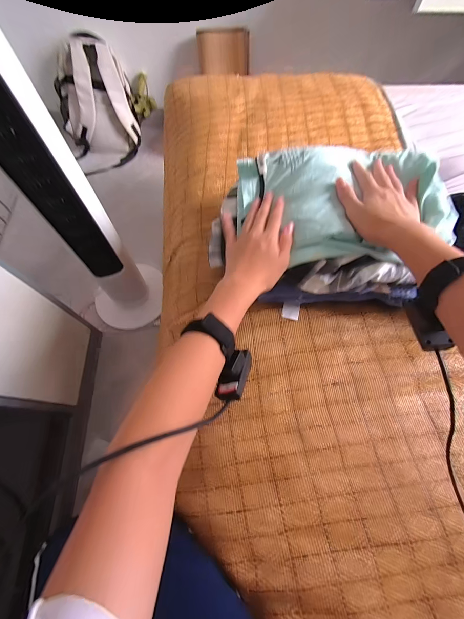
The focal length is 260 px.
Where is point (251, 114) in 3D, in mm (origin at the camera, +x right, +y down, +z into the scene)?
(53, -530, 718)

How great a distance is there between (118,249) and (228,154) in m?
0.415

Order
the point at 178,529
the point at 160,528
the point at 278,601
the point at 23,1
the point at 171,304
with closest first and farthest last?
1. the point at 160,528
2. the point at 278,601
3. the point at 178,529
4. the point at 171,304
5. the point at 23,1

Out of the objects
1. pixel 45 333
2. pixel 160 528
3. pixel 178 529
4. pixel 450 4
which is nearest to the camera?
pixel 160 528

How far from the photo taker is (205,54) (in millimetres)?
1210

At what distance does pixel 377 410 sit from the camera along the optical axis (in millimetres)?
434

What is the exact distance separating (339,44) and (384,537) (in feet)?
5.772

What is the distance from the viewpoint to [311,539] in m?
0.368

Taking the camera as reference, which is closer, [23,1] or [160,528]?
[160,528]

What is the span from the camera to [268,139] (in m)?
0.682

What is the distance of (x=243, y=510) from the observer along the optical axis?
383 mm

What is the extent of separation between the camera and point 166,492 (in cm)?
22.3

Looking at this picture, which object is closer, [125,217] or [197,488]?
[197,488]

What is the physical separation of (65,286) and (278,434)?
3.312ft

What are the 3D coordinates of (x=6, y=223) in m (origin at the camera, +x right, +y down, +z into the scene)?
(-1.076, -0.410, 1.259)

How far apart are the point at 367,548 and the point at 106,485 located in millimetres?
373

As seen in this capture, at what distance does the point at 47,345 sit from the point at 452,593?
95.3 cm

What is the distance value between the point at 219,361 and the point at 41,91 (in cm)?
183.5

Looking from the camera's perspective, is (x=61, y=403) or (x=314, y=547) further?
(x=61, y=403)

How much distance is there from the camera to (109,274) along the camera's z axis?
838 millimetres

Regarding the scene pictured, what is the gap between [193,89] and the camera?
77.0cm

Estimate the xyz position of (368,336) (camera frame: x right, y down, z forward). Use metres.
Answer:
(0.254, 0.050, 0.490)

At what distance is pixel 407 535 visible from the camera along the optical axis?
0.366m
